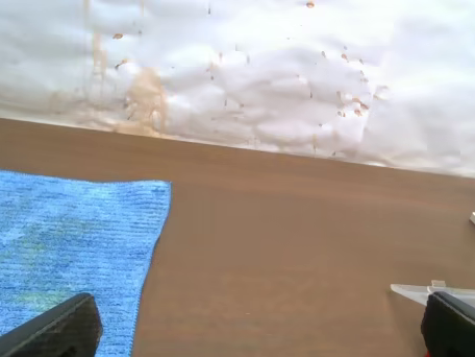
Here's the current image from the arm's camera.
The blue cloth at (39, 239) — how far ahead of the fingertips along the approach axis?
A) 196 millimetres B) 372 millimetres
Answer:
A) 196 millimetres
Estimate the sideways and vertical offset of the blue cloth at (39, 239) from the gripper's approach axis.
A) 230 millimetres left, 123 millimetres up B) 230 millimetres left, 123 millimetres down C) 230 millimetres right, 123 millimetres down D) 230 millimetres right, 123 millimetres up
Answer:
B) 230 millimetres left, 123 millimetres down
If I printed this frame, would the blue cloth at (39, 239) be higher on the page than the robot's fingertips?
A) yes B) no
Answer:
A) yes
